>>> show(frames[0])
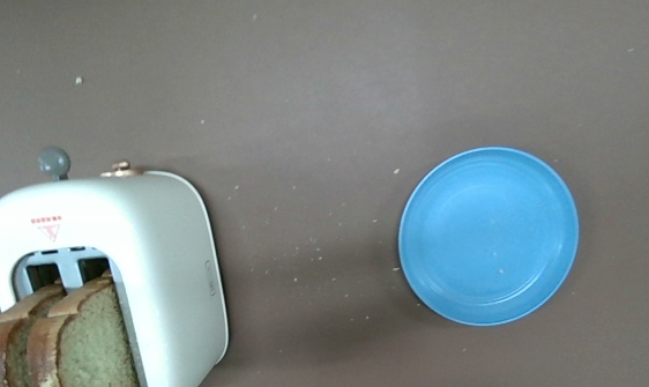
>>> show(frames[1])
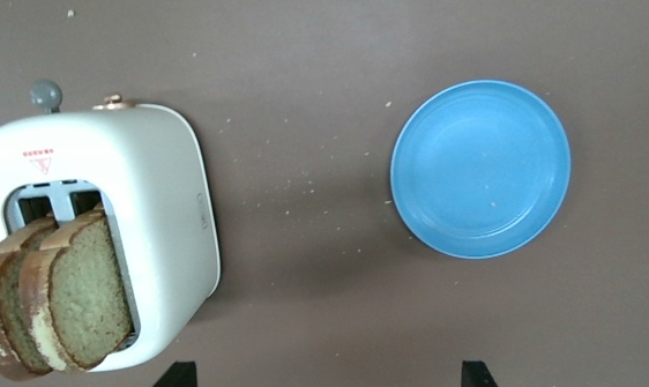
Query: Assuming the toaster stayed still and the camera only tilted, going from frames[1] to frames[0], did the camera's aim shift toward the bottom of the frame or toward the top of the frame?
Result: toward the top of the frame
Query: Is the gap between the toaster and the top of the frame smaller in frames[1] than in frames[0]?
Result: yes
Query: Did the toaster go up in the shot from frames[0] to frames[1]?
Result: yes
